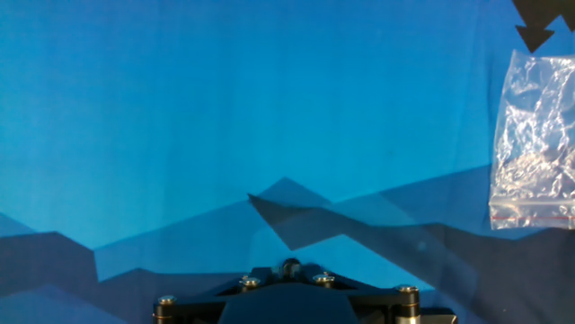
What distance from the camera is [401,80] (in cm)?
28.7

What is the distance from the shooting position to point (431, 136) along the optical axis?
0.958 ft

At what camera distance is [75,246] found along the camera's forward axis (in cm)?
29.9

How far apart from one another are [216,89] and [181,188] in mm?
76

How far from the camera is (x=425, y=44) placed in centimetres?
28.5

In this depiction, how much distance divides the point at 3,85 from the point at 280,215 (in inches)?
8.52

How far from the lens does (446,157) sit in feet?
0.964

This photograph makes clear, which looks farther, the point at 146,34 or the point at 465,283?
the point at 465,283

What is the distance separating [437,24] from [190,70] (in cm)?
17.5

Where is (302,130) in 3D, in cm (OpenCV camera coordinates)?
(0.8, -2.6, 29.1)

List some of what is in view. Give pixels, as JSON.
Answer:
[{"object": "clear plastic bag", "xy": [535, 143]}]

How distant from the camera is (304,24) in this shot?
28.3cm

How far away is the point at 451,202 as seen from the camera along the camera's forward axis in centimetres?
29.8

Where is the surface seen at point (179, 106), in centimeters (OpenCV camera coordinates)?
(-7.9, -4.3, 28.8)

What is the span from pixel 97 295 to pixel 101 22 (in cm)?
19.7

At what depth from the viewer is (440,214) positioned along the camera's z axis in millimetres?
298
